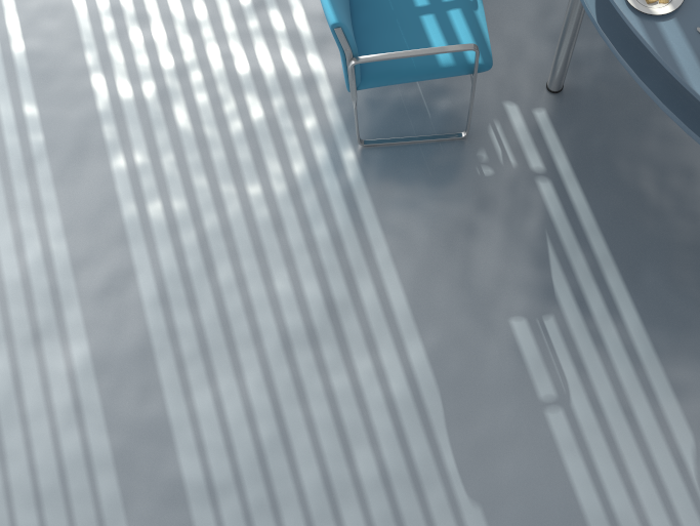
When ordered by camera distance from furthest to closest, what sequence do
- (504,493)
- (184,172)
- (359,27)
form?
1. (184,172)
2. (359,27)
3. (504,493)

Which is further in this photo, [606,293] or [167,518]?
[606,293]

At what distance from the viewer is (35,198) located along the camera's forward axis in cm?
329

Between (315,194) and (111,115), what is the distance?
839mm

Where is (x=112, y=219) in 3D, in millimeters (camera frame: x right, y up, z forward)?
(-843, 152, 3241)

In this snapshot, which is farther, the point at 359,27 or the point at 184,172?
the point at 184,172

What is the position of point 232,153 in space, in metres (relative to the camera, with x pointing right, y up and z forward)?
(-0.43, 0.40, 3.31)

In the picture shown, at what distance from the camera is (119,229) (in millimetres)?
3225

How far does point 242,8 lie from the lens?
3.55m

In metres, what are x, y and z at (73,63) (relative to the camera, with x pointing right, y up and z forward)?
(-1.05, 0.76, 3.50)

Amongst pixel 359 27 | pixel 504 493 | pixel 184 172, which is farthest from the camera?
pixel 184 172

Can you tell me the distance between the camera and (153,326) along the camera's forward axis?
3.08 metres

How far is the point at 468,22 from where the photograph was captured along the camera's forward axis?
9.80 feet

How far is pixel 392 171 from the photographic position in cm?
325

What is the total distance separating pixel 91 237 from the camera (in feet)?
10.6

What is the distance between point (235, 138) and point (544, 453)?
5.10 ft

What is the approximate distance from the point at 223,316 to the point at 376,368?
55 cm

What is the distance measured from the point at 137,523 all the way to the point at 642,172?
2.07m

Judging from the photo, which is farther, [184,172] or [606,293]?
[184,172]

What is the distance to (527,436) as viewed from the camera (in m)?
2.87

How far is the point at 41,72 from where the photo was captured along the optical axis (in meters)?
3.49

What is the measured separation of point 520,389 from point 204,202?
128 centimetres

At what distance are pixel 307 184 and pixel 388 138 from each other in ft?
1.10
